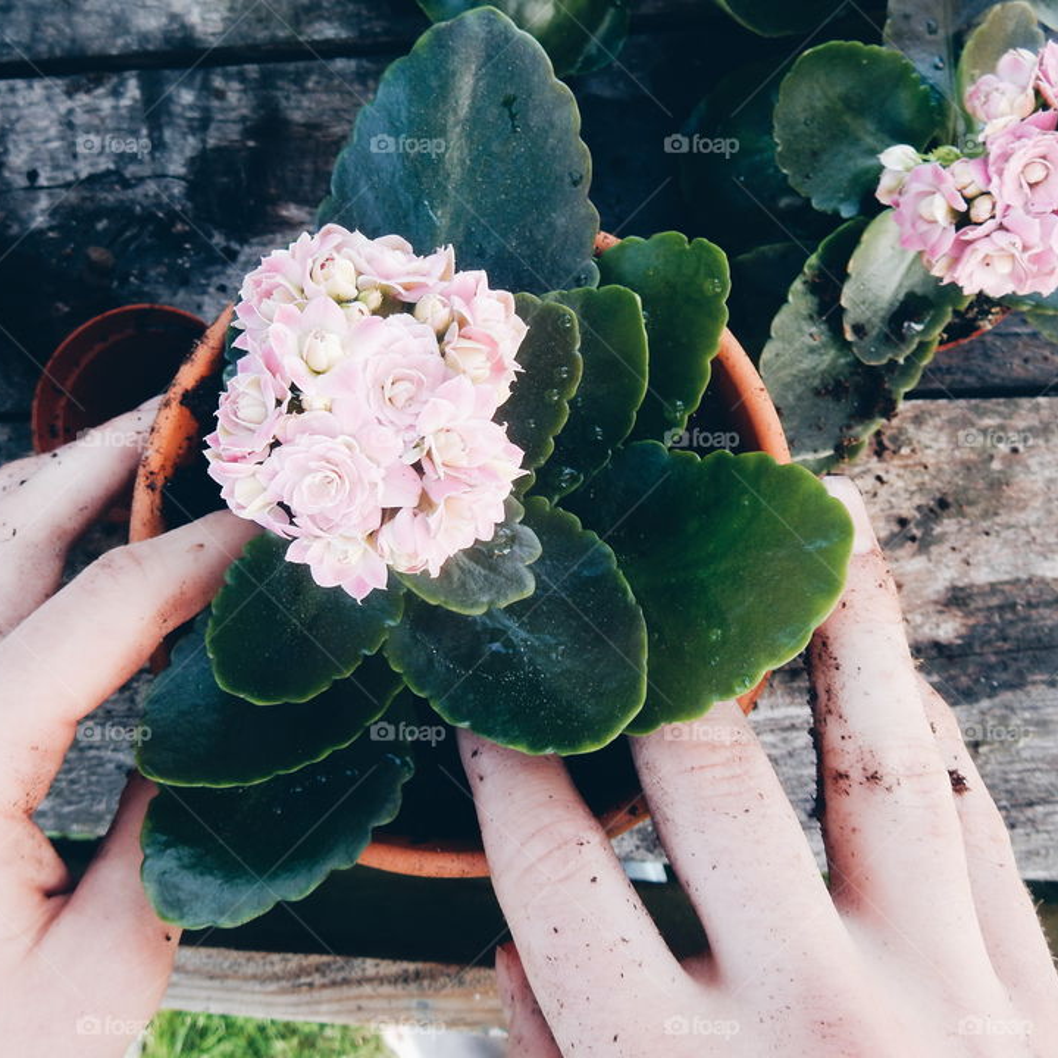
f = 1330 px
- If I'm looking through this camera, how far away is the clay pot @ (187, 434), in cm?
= 27.6
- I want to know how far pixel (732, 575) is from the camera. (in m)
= 0.247
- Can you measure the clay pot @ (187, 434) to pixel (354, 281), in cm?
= 6.9
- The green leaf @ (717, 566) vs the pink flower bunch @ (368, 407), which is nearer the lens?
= pink flower bunch
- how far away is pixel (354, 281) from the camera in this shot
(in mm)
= 220
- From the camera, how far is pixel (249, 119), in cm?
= 34.1
